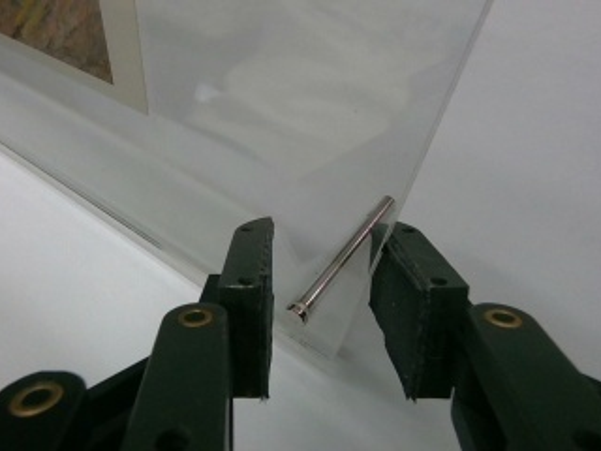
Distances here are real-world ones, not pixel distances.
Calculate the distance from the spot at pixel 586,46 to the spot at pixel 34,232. About 0.273 m apart.
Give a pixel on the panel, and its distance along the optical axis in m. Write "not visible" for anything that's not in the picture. 314,93, 0.196 m
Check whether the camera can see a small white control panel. no
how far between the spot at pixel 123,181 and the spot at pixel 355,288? My estimate is 0.110 m.
